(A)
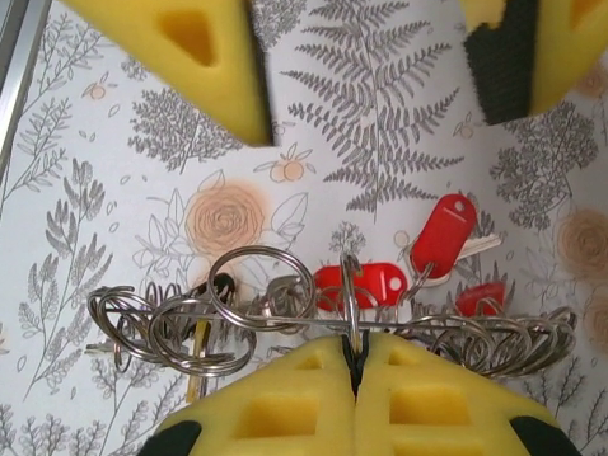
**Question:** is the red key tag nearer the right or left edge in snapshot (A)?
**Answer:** Right.

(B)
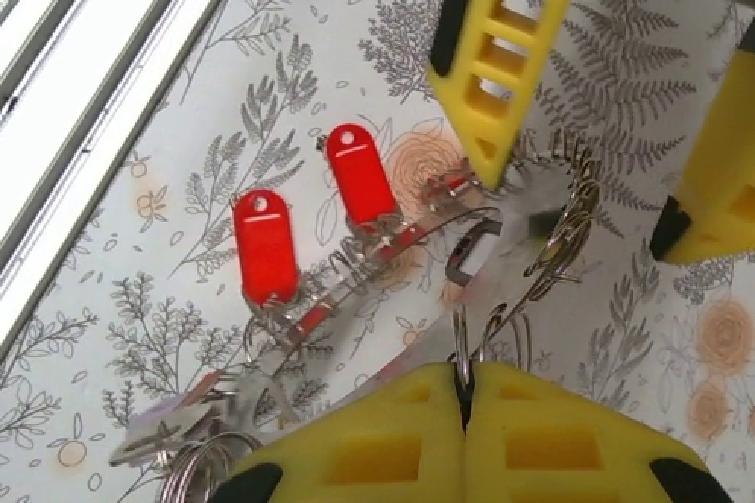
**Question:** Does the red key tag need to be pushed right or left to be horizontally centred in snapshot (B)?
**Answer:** Right.

